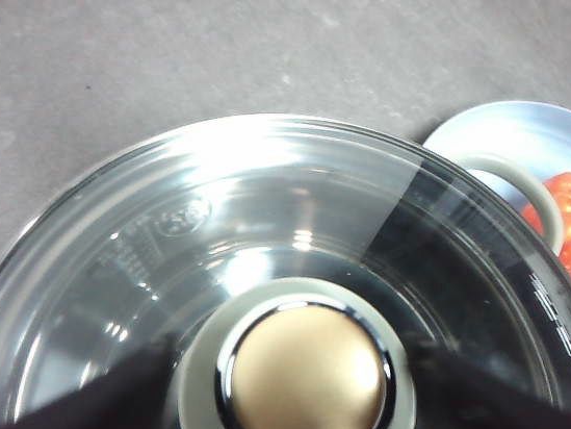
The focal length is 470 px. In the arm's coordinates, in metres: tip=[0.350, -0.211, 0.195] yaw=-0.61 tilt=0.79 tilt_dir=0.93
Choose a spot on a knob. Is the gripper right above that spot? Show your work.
Knob: at (310, 385)
Where the gripper would land: (291, 346)
Offset right in the picture ≈ 0.004 m
Offset up in the picture ≈ -0.013 m
Picture right, in the arm's axes = (cos(yaw), sin(yaw)) = (cos(-0.61), sin(-0.61)) = (0.820, -0.573)
Picture up, in the arm's axes = (-sin(yaw), cos(yaw)) = (0.573, 0.820)
Move = offset right × picture right + offset up × picture up = 0.004 × (0.820, -0.573) + (-0.013) × (0.573, 0.820) = (-0.004, -0.013) m
Target = tip + move = (0.350, -0.211) + (-0.004, -0.013) = (0.346, -0.224) m
Distance to move = √((-0.004)² + (-0.013)²) = 0.014 m
Lined up (within 0.02 m)? 0.014 < 0.02, so yes
